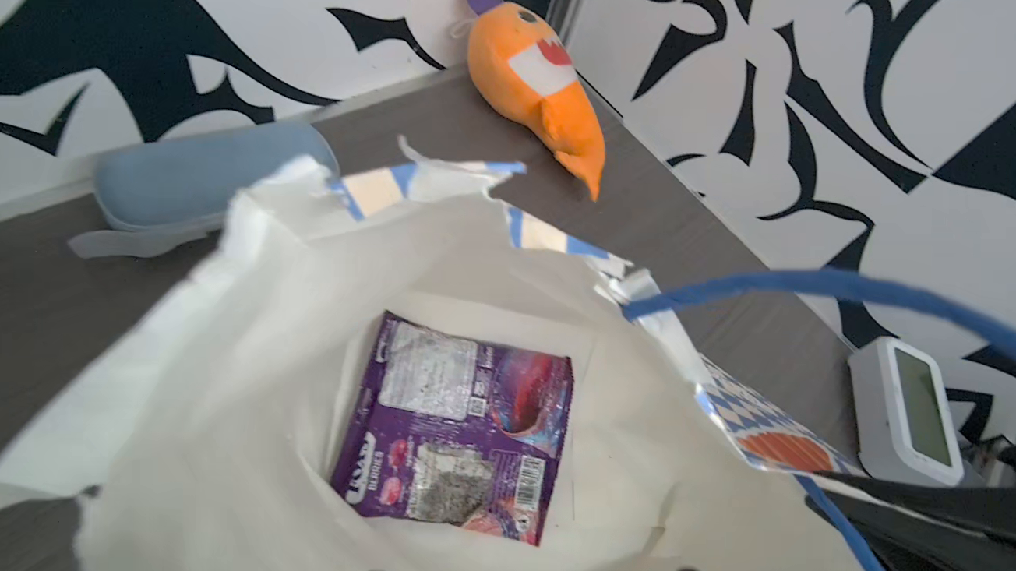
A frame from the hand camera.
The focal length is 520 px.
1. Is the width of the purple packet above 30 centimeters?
no
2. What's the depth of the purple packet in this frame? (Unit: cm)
35.5 centimeters
